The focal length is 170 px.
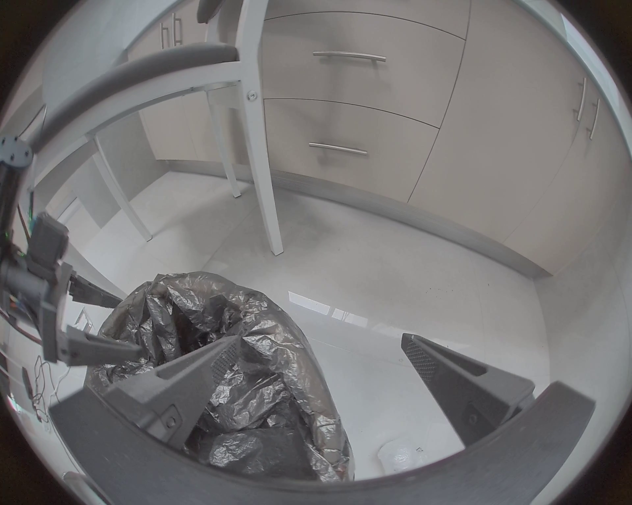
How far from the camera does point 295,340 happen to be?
0.104 m

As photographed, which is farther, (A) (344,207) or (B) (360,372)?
(A) (344,207)

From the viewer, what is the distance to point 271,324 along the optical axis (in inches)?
4.18

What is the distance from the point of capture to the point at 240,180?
26.92 inches

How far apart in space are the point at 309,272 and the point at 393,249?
10.45 inches

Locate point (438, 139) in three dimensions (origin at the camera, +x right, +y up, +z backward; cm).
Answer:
(28.6, 26.4, -29.9)

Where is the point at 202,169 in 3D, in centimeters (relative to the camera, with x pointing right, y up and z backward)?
(-57.1, 41.8, -70.8)

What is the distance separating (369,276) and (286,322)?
35.4cm

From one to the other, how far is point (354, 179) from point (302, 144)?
181mm

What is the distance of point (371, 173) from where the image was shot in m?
0.434

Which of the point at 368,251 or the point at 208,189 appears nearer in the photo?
the point at 368,251

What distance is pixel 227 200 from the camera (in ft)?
1.957

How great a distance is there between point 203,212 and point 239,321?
599 millimetres

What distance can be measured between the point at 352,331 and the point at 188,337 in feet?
1.009

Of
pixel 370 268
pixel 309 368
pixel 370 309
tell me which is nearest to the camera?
pixel 309 368

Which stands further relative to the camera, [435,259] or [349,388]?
[435,259]

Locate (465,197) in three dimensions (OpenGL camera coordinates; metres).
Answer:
(0.414, 0.153, -0.364)

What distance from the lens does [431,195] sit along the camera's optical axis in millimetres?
410

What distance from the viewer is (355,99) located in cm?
30.4

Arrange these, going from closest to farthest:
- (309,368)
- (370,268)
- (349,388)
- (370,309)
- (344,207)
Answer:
1. (309,368)
2. (349,388)
3. (370,309)
4. (370,268)
5. (344,207)

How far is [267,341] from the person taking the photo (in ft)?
0.323

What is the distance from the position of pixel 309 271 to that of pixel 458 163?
469 millimetres

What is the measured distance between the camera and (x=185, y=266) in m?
0.408
